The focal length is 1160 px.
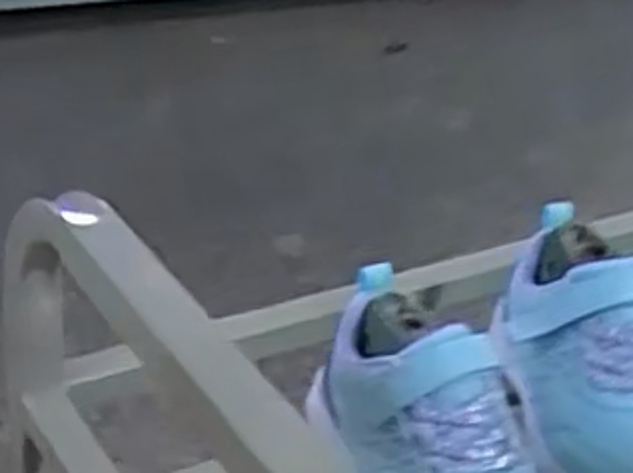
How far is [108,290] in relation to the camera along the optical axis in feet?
1.249

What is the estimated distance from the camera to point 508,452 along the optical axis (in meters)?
0.443

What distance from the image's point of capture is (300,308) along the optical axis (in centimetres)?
59.9

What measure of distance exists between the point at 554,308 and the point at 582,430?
58 millimetres

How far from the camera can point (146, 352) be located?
1.163ft

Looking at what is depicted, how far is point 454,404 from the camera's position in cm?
44.6

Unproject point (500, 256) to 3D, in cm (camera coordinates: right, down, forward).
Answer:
(10.3, 1.2, 65.8)

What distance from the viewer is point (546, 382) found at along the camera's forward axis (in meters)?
0.524

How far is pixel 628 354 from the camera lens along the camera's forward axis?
50.5 centimetres

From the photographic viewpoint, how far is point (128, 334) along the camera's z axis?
0.366 meters

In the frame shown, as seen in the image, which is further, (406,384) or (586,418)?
(586,418)

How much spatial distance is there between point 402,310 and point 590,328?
0.090 metres

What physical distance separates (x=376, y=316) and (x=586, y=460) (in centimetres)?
10.8

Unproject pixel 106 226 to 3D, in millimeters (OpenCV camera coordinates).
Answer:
(-77, -4, 422)

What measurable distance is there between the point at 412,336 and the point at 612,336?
0.315ft

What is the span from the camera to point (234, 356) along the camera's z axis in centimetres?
34.9

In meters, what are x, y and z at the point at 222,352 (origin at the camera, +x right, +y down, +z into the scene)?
(-0.029, 0.035, 0.351)

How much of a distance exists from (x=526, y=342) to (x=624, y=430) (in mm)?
63

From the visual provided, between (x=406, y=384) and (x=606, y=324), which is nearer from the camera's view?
(x=406, y=384)

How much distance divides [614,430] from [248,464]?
0.232m
